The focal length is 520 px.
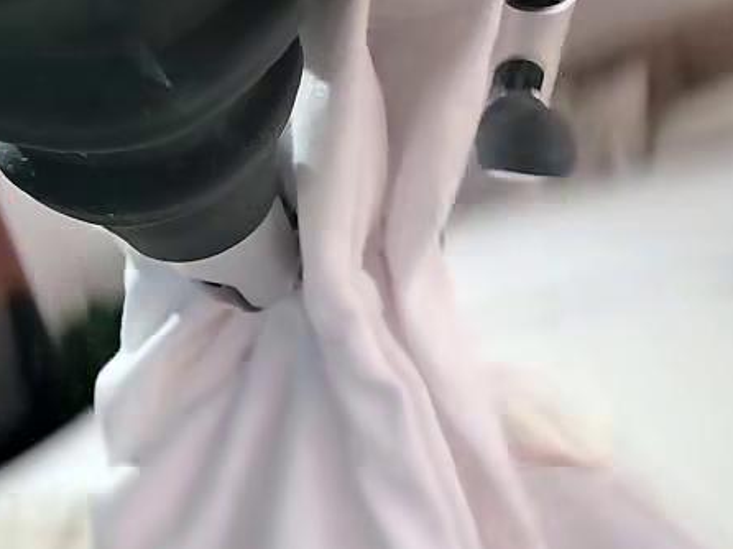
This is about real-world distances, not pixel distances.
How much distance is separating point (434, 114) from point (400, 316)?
1.38 inches

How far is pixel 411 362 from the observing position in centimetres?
8.8

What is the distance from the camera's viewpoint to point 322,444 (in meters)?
0.086

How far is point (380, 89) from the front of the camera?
0.281ft

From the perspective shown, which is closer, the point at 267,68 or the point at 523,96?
the point at 267,68

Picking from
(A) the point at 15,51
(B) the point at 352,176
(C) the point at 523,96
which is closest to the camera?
(A) the point at 15,51

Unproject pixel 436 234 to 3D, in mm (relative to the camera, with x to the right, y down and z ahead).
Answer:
(12, -7, 94)

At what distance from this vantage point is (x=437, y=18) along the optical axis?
0.080 m

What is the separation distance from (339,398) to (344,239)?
0.087 ft

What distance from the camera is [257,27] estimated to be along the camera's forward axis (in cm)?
5.5

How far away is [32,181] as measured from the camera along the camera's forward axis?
62mm

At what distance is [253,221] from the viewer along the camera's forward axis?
0.081m

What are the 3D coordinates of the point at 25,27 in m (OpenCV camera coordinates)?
(-0.031, -0.022, 0.044)

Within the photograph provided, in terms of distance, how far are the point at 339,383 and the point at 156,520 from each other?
3.7cm

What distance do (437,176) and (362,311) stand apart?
0.027m

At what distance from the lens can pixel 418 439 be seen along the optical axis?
0.276 feet

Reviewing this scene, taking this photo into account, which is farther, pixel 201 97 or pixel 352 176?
pixel 352 176

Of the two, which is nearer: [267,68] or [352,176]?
[267,68]

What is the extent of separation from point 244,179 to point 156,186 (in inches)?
0.51

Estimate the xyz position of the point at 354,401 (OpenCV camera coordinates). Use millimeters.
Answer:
(-2, 21, 85)

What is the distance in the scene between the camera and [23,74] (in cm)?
4.8

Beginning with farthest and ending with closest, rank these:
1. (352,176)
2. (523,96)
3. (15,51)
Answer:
(523,96)
(352,176)
(15,51)
